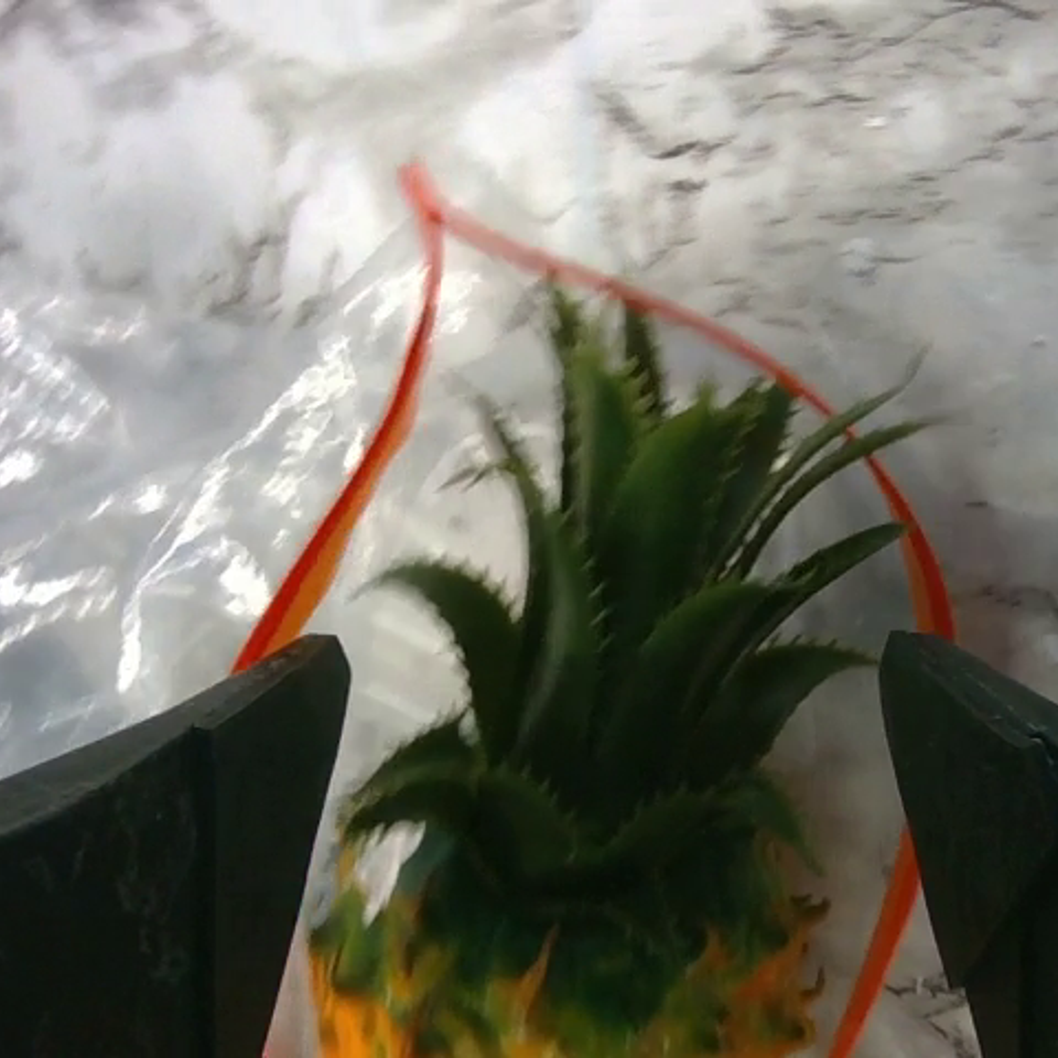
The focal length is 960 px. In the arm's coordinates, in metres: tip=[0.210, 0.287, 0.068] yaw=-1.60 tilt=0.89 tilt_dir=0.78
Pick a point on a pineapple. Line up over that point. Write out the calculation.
Pineapple: at (591, 924)
Spot straight below the gripper: (615, 653)
Offset right in the picture ≈ 0.005 m, ignoring height (the point only appears left of the landing spot because of the viewpoint)
Offset up in the picture ≈ -0.042 m
Picture right, in the arm's axes = (cos(yaw), sin(yaw)) = (cos(-1.60), sin(-1.60)) = (-0.029, -1.000)
Picture up, in the arm's axes = (-sin(yaw), cos(yaw)) = (1.000, -0.029)
Move = offset right * picture right + offset up * picture up = 0.005 * (-0.029, -1.000) + (-0.042) * (1.000, -0.029) = (-0.042, -0.004) m
New position = tip + move = (0.210, 0.287) + (-0.042, -0.004) = (0.168, 0.283) m
Length of the move = sqrt((-0.042)^2 + (-0.004)^2) = 0.042 m
Lined up before the move (within 0.02 m)? 0.042 >= 0.02, so no
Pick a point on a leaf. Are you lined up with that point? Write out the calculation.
Leaf: at (461, 596)
Spot straight below the gripper: (615, 653)
Offset right in the picture ≈ -0.026 m
Offset up in the picture ≈ 0.005 m
Picture right, in the arm's axes = (cos(yaw), sin(yaw)) = (cos(-1.60), sin(-1.60)) = (-0.029, -1.000)
Picture up, in the arm's axes = (-sin(yaw), cos(yaw)) = (1.000, -0.029)
Move = offset right * picture right + offset up * picture up = -0.026 * (-0.029, -1.000) + 0.005 * (1.000, -0.029) = (0.006, 0.026) m
New position = tip + move = (0.210, 0.287) + (0.006, 0.026) = (0.216, 0.313) m
Length of the move = sqrt(0.006^2 + 0.026^2) = 0.027 m
Lined up (within 0.02 m)? 0.027 >= 0.02, so no
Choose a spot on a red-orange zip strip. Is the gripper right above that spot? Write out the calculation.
Red-orange zip strip: at (344, 523)
Spot straight below the gripper: (615, 653)
Offset right in the picture ≈ -0.154 m
Offset up in the picture ≈ -0.021 m, ignoring height (the point only appears above the landing spot because of the viewpoint)
Picture right, in the arm's axes = (cos(yaw), sin(yaw)) = (cos(-1.60), sin(-1.60)) = (-0.029, -1.000)
Picture up, in the arm's axes = (-sin(yaw), cos(yaw)) = (1.000, -0.029)
Move = offset right * picture right + offset up * picture up = -0.154 * (-0.029, -1.000) + (-0.021) * (1.000, -0.029) = (-0.017, 0.155) m
New position = tip + move = (0.210, 0.287) + (-0.017, 0.155) = (0.193, 0.442) m
Length of the move = sqrt((-0.017)^2 + 0.155^2) = 0.156 m
Lined up (within 0.02 m)? 0.156 >= 0.02, so no
